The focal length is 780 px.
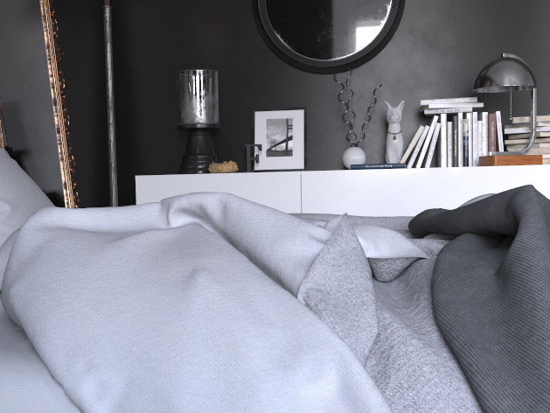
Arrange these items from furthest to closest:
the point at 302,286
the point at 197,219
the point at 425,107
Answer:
the point at 425,107 → the point at 197,219 → the point at 302,286

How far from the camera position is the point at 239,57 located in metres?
4.88

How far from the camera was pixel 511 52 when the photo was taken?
4.71 meters

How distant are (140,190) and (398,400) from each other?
11.4 feet

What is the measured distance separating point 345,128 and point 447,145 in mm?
667

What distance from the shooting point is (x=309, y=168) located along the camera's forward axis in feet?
15.9

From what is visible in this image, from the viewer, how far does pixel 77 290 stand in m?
1.17

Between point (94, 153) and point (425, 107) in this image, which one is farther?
point (94, 153)

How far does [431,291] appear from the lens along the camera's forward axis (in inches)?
47.0

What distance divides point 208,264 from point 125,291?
0.13 metres

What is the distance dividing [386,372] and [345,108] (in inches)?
154

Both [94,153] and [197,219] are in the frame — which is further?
[94,153]

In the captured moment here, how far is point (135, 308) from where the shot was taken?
1125mm

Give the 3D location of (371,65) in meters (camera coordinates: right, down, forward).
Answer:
(0.58, -0.86, 4.80)

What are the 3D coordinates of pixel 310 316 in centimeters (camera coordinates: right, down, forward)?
(5, 15, 106)

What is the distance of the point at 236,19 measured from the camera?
4.88 m

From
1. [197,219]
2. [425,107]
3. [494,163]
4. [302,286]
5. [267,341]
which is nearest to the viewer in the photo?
[267,341]

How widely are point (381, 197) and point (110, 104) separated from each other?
1533mm

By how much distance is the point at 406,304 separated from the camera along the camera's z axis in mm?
1217

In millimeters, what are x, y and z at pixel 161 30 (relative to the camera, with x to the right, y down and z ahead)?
(-722, -1115, 4929)

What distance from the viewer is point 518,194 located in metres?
1.21

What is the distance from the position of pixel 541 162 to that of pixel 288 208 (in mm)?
1349

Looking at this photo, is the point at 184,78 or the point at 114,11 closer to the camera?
the point at 184,78
